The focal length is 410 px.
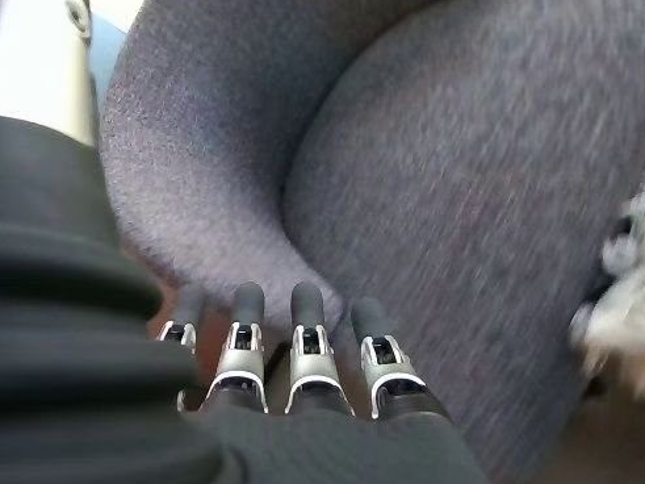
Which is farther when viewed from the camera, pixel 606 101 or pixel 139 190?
pixel 139 190

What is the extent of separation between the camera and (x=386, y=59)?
2.279 ft

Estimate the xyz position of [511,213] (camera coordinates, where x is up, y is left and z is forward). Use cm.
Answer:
(2.9, -17.3, 41.6)

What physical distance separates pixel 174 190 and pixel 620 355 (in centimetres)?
55.4

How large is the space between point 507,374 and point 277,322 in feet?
0.76

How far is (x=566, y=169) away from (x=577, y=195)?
0.03 m

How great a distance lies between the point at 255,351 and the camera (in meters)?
0.13

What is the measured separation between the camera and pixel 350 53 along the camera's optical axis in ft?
2.61

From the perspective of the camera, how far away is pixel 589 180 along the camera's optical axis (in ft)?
1.28

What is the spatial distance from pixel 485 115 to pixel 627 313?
233mm

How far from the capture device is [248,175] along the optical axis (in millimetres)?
769

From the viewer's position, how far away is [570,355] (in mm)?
390

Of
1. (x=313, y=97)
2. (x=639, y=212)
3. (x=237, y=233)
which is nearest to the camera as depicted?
(x=639, y=212)

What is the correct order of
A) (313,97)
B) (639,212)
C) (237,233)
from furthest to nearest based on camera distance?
(313,97)
(237,233)
(639,212)

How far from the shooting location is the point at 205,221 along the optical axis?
58.1cm

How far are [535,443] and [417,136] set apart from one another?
13.60 inches

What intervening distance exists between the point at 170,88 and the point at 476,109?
55.0 cm

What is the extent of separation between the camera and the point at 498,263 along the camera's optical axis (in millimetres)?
408

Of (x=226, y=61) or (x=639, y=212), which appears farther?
(x=226, y=61)

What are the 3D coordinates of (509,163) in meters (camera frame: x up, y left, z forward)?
(0.079, -0.181, 0.436)

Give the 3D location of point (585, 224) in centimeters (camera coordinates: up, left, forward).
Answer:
(1.7, -21.6, 38.6)

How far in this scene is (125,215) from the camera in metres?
0.53

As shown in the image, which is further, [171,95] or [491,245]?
[171,95]
